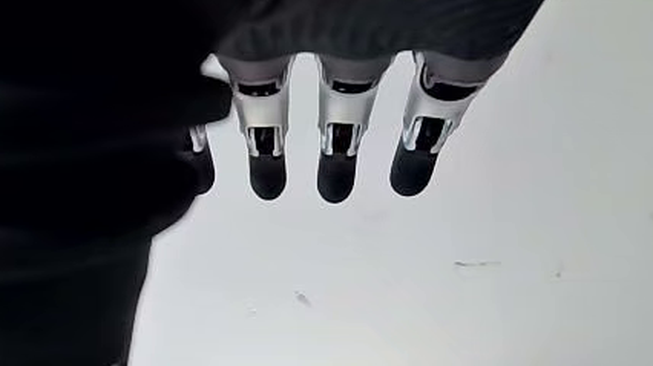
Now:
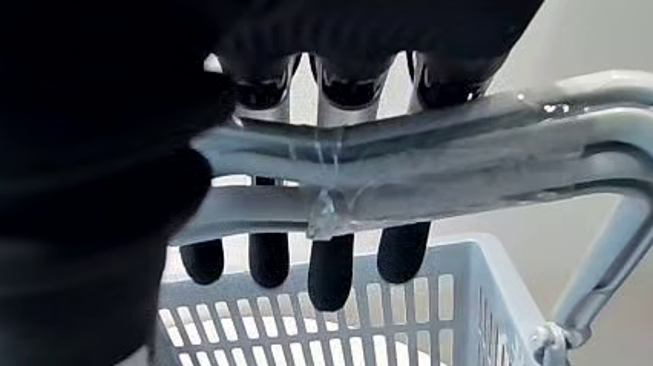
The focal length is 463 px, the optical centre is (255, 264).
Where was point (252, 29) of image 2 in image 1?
on the gripper
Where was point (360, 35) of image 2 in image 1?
on the gripper
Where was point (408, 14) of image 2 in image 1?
on the gripper
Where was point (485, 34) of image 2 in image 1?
on the gripper
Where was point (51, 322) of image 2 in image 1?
on the gripper
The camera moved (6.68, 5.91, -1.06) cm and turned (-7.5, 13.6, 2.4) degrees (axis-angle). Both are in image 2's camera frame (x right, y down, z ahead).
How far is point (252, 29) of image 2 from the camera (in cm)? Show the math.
Same point in image 1: it moves with the camera, so can't triangulate
Depth ≈ 6.9 cm
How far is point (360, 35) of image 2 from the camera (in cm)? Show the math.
Same point in image 1: it moves with the camera, so can't triangulate
Depth ≈ 7.0 cm
